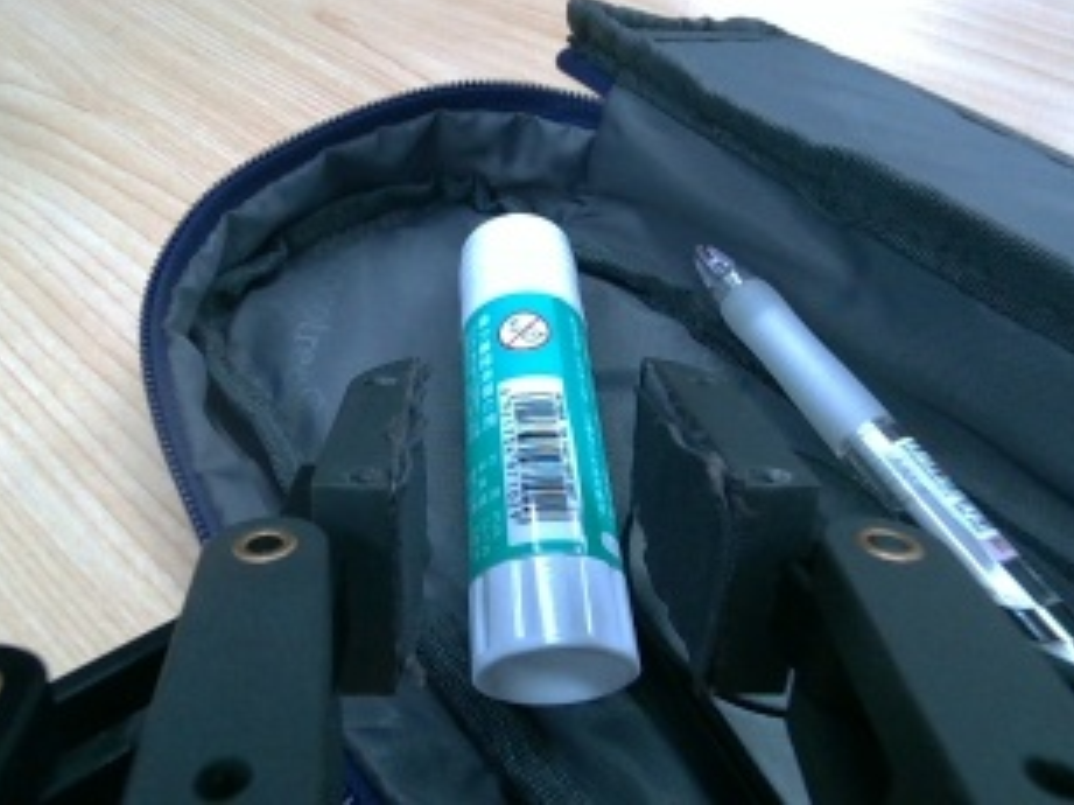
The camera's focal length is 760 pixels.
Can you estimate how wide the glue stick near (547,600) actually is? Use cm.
about 1.9 cm
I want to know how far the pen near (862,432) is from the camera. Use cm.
about 13.8 cm
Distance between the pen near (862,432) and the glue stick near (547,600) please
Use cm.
about 8.1 cm
